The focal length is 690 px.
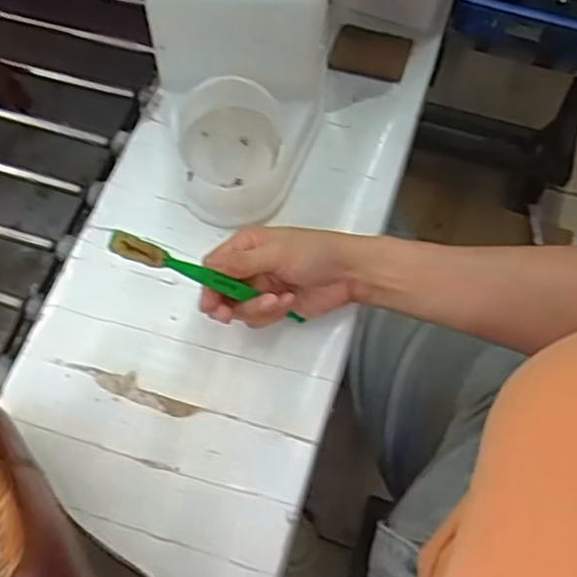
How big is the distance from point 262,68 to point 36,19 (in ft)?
1.018

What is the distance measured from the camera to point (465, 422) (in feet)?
1.970

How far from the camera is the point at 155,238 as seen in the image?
0.564 m

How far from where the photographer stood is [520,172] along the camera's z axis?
47.19 inches

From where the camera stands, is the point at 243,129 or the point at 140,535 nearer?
the point at 140,535

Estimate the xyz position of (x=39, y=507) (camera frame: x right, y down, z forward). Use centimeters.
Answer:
(-12.4, 10.8, 34.1)

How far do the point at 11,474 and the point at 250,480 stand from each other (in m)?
0.186

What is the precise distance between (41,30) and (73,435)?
432 mm

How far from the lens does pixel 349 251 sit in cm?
50.4

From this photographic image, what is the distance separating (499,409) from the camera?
1.094 feet

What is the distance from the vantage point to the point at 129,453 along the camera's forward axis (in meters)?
0.497

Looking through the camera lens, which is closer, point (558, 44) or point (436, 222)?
point (558, 44)

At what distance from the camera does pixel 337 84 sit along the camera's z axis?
2.059 feet

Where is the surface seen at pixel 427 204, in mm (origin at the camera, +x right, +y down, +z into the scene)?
(229, -143, 1154)

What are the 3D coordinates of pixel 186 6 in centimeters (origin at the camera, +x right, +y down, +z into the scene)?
(-7.4, -20.4, 47.6)

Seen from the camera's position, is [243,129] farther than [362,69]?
No

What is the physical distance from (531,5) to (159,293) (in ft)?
2.026

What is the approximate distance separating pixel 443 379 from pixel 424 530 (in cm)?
20.0

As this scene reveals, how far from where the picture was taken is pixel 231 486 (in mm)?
492

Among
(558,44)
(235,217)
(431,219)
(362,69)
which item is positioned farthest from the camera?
(431,219)

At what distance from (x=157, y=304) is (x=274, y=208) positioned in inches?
4.75

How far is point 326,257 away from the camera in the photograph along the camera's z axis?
50.1 centimetres

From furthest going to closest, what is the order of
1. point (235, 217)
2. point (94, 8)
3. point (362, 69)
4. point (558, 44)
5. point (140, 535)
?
point (558, 44), point (94, 8), point (362, 69), point (235, 217), point (140, 535)
